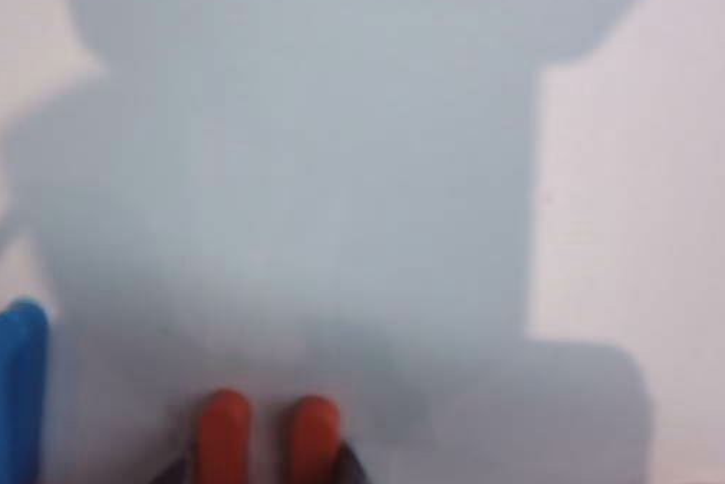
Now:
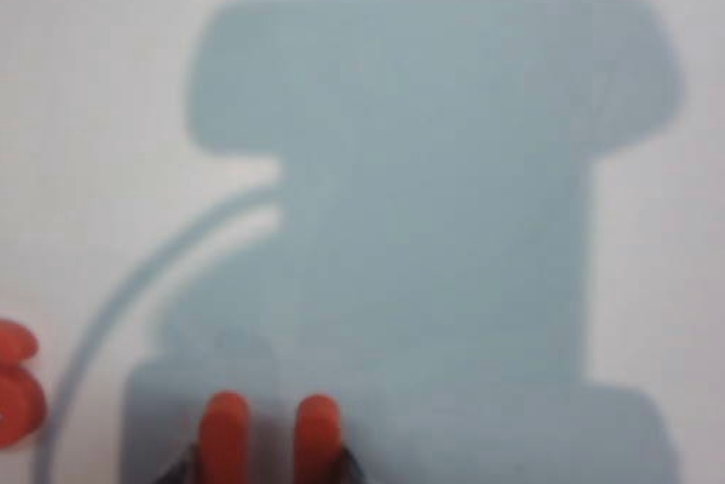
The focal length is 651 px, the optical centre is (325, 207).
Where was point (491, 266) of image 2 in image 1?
out of view
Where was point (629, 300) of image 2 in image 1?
out of view
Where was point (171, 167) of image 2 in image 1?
out of view
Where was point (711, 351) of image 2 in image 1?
out of view
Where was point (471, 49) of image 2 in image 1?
out of view
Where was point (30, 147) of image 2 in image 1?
out of view
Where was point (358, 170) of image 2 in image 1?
out of view
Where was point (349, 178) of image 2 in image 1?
out of view
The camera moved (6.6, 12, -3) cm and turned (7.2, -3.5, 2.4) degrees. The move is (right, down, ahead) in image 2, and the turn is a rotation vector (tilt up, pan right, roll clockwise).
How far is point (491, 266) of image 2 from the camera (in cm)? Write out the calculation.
In image 1: out of view, so can't triangulate
Depth by eye ≈ 11.0 cm
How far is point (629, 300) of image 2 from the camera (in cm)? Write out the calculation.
In image 1: out of view, so can't triangulate
Depth by eye ≈ 10.7 cm
